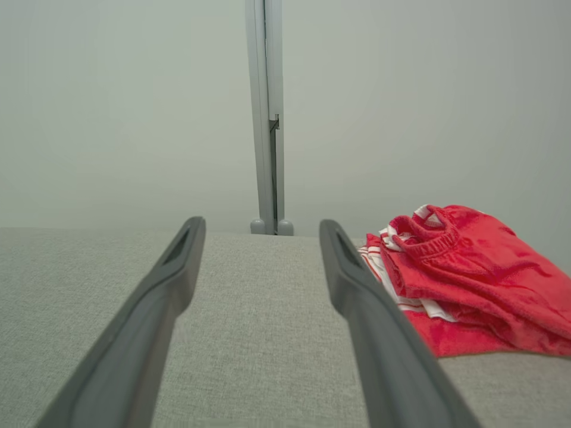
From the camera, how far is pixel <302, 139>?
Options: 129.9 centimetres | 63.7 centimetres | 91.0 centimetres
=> 63.7 centimetres
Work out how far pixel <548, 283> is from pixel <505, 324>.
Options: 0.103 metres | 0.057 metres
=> 0.057 metres
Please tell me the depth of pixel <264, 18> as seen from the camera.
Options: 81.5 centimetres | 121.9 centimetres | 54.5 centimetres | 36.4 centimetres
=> 54.5 centimetres
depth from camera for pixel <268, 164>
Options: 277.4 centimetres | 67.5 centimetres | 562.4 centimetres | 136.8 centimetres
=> 67.5 centimetres
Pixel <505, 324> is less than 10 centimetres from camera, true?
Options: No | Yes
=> No
